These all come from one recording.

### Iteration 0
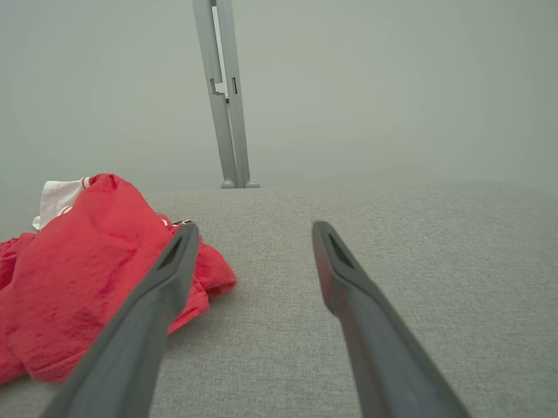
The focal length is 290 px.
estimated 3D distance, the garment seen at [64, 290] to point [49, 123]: 77.5 cm.

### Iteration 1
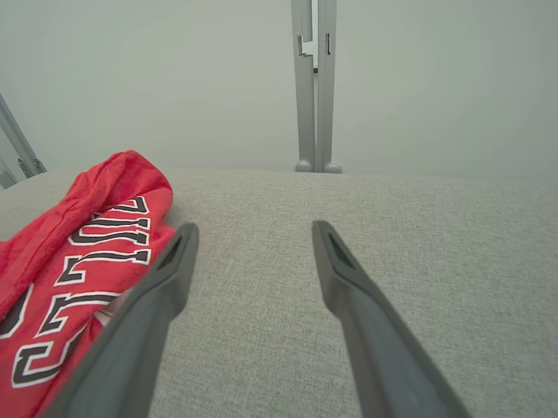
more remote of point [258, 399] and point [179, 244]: Point [258, 399].
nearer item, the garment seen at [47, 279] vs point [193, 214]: The garment seen at [47, 279].
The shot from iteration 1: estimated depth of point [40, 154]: 94.2 cm.
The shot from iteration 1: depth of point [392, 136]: 61.2 cm.
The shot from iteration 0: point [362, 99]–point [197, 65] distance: 38.0 cm.
